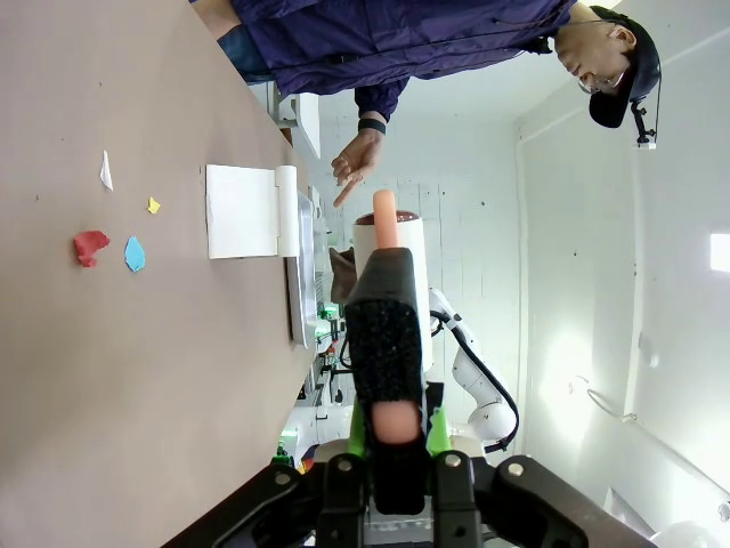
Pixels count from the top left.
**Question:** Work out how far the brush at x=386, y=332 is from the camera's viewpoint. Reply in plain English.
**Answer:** 9.1 centimeters or so.

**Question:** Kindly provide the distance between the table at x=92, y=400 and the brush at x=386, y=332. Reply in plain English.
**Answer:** Somewhere around 21.1 centimeters.

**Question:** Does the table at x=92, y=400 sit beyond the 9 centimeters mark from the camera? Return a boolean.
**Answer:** True

